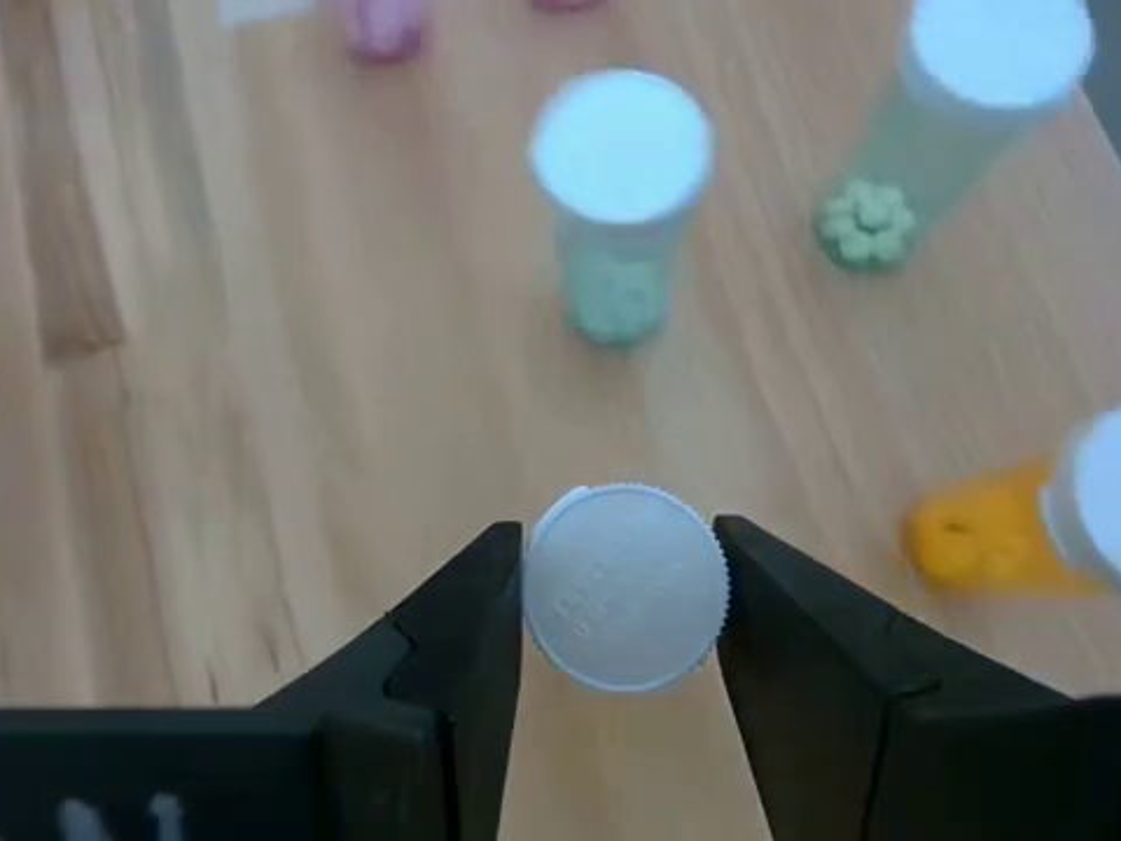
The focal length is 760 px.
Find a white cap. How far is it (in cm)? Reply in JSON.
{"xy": [622, 564], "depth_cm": 9.5}
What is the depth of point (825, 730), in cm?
6.9
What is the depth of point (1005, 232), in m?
0.171
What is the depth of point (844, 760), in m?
0.066
